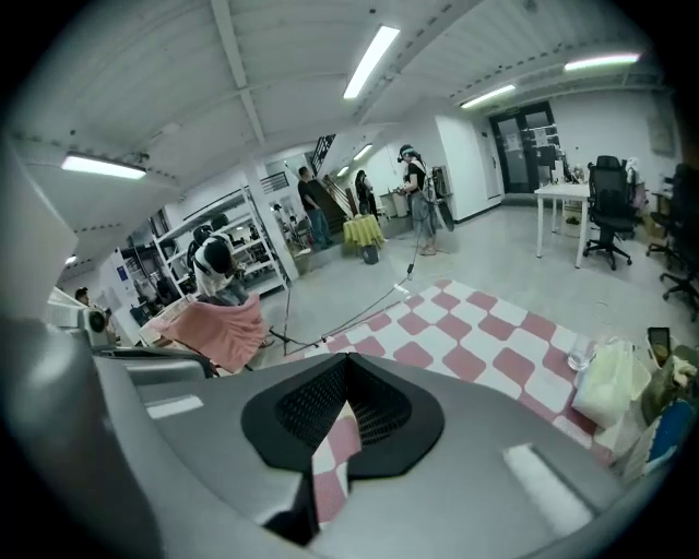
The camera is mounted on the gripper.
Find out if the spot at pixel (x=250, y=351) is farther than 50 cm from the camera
Yep
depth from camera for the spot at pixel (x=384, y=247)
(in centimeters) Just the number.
336.6
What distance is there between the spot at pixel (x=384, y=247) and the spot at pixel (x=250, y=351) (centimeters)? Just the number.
296.0
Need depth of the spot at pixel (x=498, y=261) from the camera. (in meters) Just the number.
1.609
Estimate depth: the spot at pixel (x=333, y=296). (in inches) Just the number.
87.9
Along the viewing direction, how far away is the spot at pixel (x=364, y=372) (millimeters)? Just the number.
88
